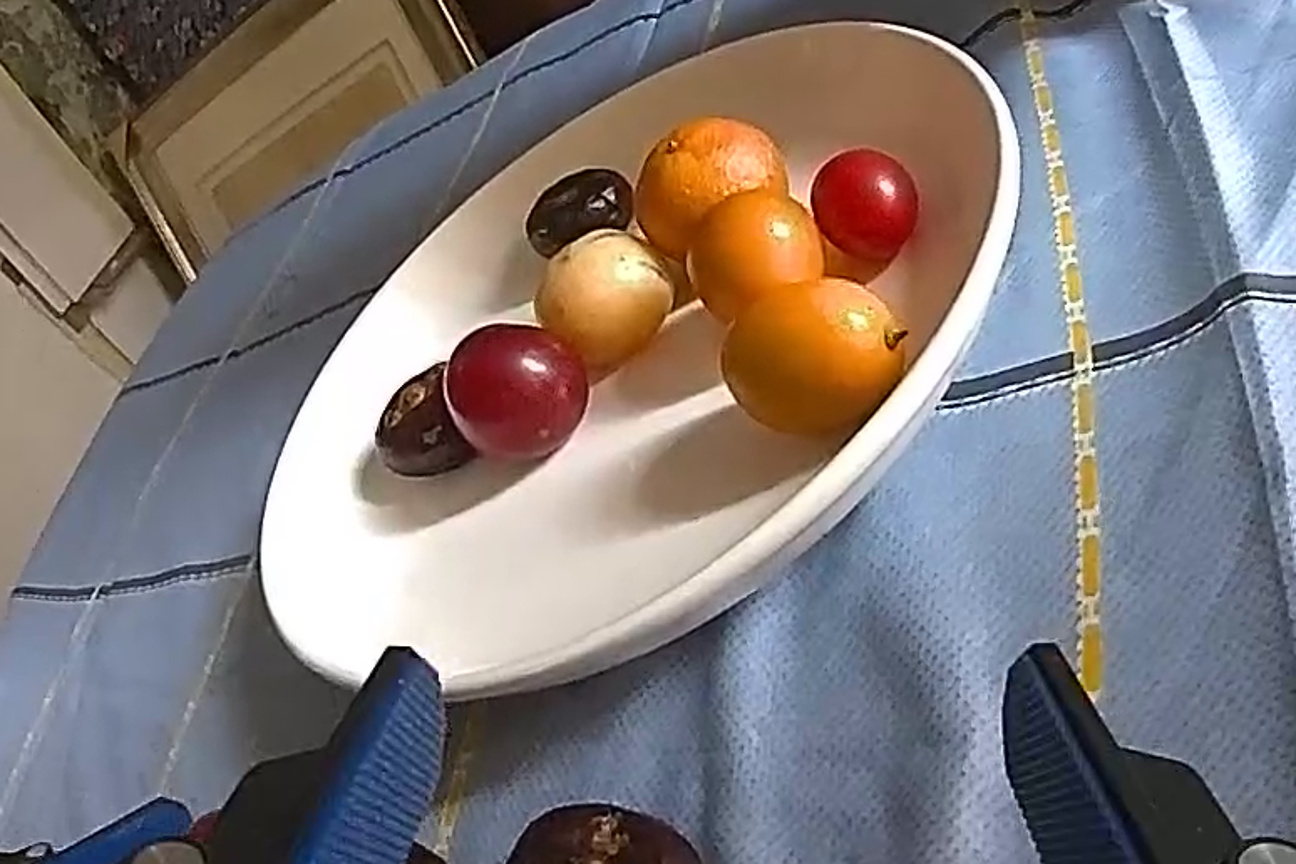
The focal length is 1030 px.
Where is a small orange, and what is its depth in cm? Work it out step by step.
Location: (705, 161)
Opposite edges: (634, 221), (767, 135)
Size in the image = √((767 − 634)² + (221 − 135)²) = 158 px
True size ≈ 4.8 cm
Depth = focal length × true size ÷ size in the image = 1030 × 4.8 ÷ 158 = 31.3 cm
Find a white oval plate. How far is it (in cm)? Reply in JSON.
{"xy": [575, 561], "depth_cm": 26.5}
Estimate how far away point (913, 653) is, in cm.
20.1
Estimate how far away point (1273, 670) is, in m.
0.158
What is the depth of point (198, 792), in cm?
29.8
